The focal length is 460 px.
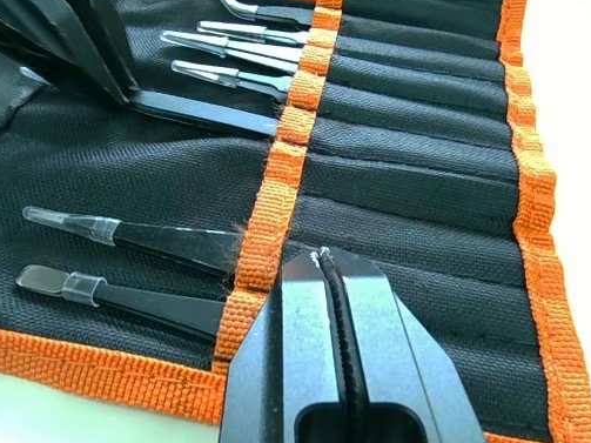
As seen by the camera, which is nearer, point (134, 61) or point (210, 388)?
point (210, 388)

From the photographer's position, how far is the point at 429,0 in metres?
0.18

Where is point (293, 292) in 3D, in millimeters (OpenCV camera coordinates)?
(0, 12, 75)

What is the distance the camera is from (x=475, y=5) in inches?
7.06

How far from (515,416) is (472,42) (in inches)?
5.20

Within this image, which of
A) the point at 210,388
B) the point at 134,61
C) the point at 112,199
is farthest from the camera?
the point at 134,61

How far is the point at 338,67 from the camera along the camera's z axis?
15.6 cm

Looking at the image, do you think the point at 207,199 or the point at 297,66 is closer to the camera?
the point at 207,199

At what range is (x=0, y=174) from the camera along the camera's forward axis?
0.12m

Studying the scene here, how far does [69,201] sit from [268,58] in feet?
0.27

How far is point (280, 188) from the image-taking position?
4.96 inches

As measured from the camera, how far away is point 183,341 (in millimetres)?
102

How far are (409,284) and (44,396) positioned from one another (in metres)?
0.09

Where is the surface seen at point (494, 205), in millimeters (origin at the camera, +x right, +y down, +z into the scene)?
(55, -5, 128)

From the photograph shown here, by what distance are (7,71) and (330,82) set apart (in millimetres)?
106

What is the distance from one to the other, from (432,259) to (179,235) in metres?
0.07

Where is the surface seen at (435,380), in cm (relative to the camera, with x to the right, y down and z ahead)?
(1.9, 2.2, 6.3)

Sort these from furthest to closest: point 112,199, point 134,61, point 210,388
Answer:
point 134,61 → point 112,199 → point 210,388

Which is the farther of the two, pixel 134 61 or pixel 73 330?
pixel 134 61

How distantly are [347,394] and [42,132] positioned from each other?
12.1cm

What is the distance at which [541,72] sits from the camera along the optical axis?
0.17m

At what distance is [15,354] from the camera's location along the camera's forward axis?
0.318 ft

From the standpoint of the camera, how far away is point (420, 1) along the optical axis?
0.583 ft
